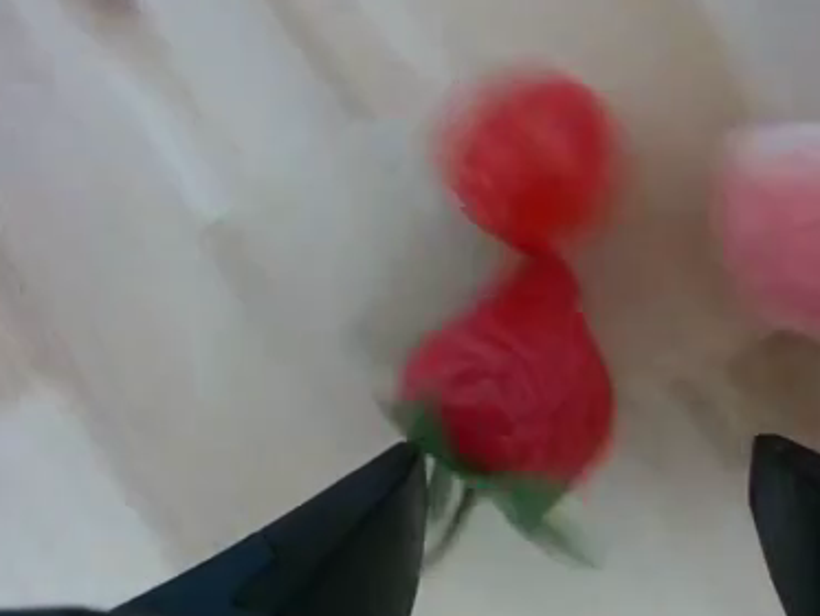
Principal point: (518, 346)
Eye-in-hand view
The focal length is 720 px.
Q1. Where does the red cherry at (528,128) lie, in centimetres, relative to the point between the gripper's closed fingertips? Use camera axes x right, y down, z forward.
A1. -0.9, -4.8, -1.5

